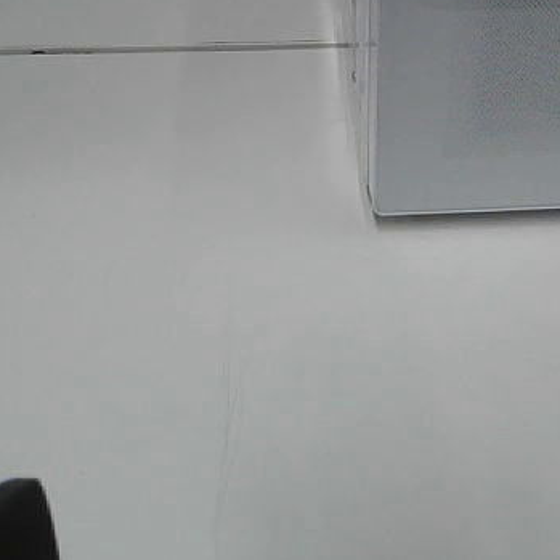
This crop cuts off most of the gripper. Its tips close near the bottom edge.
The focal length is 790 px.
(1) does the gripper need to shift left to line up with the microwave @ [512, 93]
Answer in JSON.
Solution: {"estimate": false}
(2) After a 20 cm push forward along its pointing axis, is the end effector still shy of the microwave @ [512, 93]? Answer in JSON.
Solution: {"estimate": true}
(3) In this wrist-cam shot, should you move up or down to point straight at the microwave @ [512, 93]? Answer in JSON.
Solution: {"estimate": "up"}
